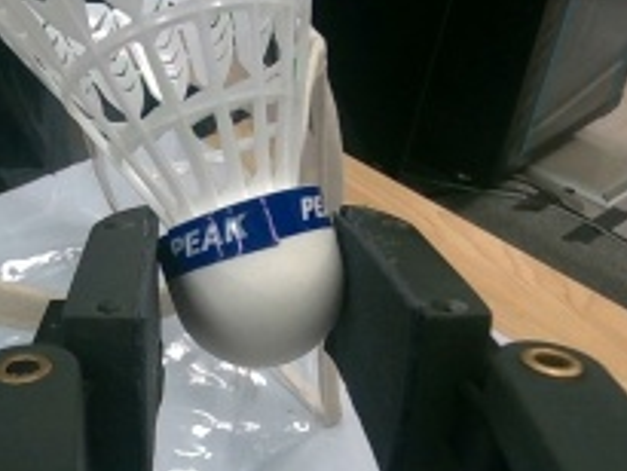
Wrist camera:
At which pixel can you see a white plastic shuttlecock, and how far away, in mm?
(x=249, y=270), 99 mm

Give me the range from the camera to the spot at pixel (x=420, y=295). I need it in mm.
~84 mm

